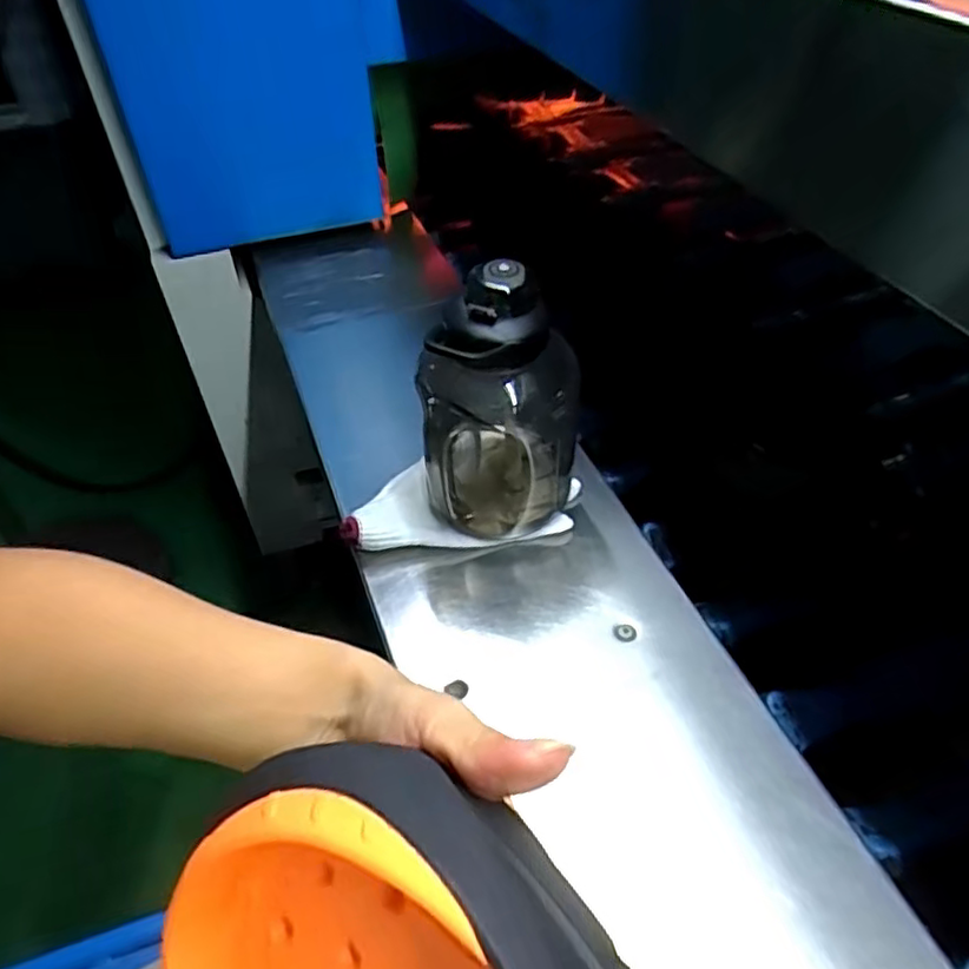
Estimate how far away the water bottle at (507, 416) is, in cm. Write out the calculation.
Endpoints: (483, 262), (516, 536)
Actual size ≈ 21.7 cm
Size in the image = √((516 − 483)² + (536 − 262)²) = 276 px
Focal length ≈ 740 px
Depth = focal length × actual size ÷ size in the image = 740 × 21.7 ÷ 276 = 58.2 cm
